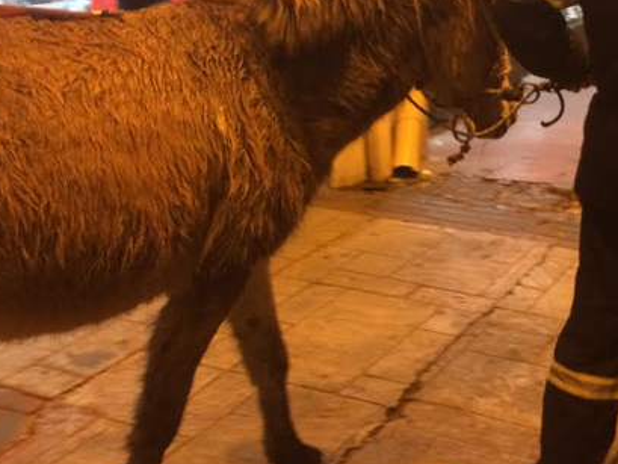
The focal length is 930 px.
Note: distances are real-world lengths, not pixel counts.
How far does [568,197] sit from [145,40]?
14.8 ft

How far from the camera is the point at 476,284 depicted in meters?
5.05

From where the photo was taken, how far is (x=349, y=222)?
610cm

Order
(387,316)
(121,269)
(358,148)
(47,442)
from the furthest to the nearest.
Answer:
1. (358,148)
2. (387,316)
3. (47,442)
4. (121,269)

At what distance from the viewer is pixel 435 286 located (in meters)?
5.04

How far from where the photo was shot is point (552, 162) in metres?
7.37

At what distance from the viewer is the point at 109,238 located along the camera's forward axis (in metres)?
2.41

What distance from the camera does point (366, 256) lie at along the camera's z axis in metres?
5.50

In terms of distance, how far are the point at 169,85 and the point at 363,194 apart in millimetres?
4211

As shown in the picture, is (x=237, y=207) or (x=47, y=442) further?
(x=47, y=442)

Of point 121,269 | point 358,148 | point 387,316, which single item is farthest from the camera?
point 358,148

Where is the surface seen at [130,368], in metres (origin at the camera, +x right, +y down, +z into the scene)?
(-0.78, 0.60, 4.28)

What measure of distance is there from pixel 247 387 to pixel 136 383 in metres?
0.48

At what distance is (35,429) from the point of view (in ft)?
12.5

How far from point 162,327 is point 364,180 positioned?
4093 millimetres

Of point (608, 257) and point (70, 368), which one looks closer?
point (608, 257)

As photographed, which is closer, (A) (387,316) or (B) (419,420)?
(B) (419,420)

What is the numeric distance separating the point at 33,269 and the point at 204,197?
0.46 metres

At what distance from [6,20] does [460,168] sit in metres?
5.16

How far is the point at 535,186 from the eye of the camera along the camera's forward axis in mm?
6764

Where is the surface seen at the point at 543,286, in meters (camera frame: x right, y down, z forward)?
(1.28, 0.30, 5.00)

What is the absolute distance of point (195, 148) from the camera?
8.19ft

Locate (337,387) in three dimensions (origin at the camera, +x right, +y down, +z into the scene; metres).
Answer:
(0.13, 0.67, 4.04)
